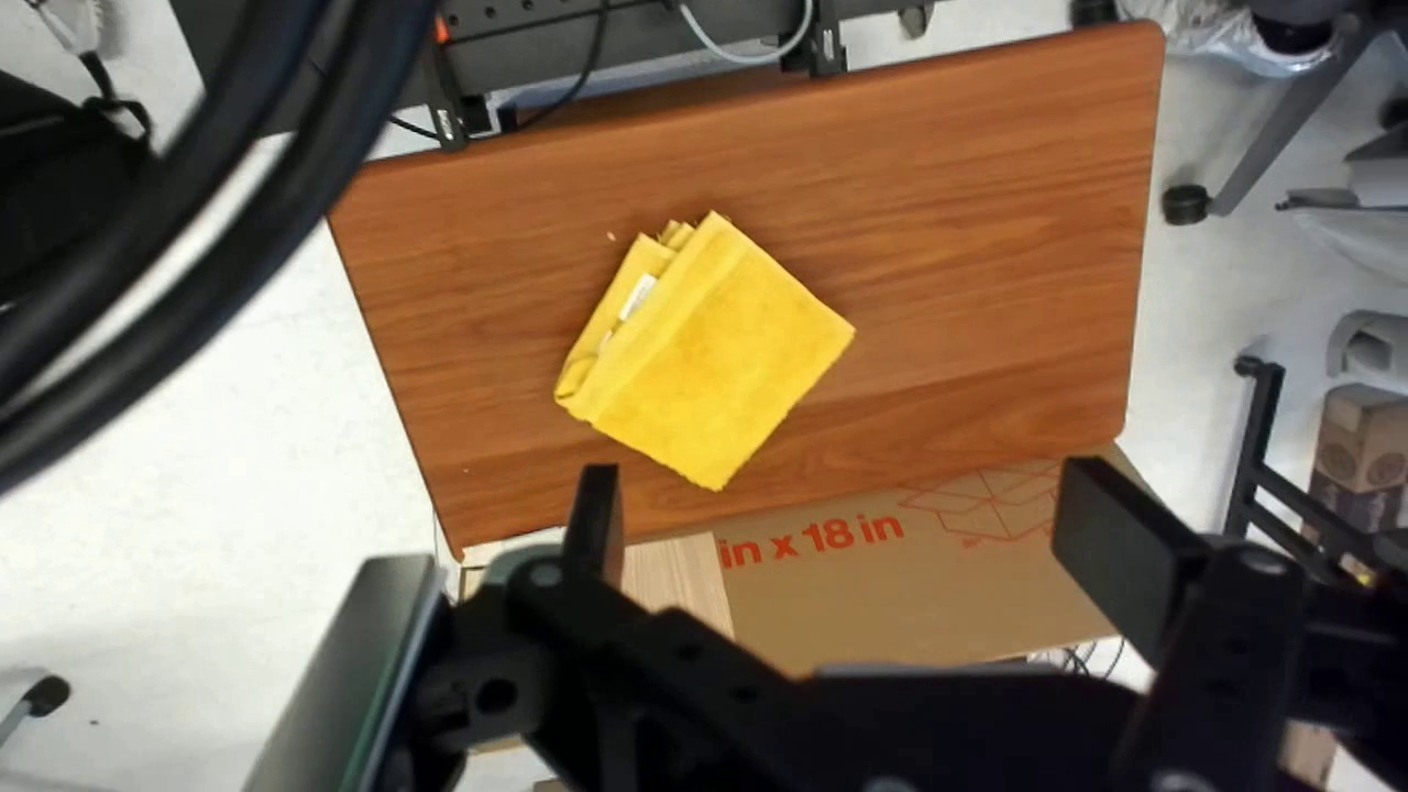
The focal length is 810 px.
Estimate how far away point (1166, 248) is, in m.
1.45
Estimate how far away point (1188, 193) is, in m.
1.38
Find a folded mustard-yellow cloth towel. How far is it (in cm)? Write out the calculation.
Location: (716, 364)
Opposite edges: (617, 440), (772, 258)
Size in pixels = √((772 − 617)² + (440 − 258)²) = 239 px
Physical size ≈ 18.7 cm
Depth = focal length × physical size ÷ size in pixels = 810 × 18.7 ÷ 239 = 63.4 cm
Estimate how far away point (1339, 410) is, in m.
1.55
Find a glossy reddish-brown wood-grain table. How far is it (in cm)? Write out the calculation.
Location: (439, 296)
Opposite edges: (382, 364), (1145, 219)
Size in pixels = √((1145 − 382)² + (364 − 219)²) = 777 px
Physical size ≈ 59.6 cm
Depth = focal length × physical size ÷ size in pixels = 810 × 59.6 ÷ 777 = 62.1 cm
